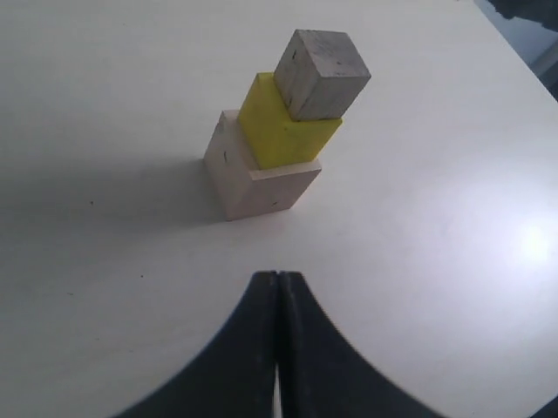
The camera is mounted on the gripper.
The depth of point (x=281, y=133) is 350 millimetres.
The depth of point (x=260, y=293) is 100 millimetres.
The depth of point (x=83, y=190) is 398 millimetres.
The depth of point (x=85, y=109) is 447 millimetres.
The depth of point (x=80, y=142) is 424 millimetres.
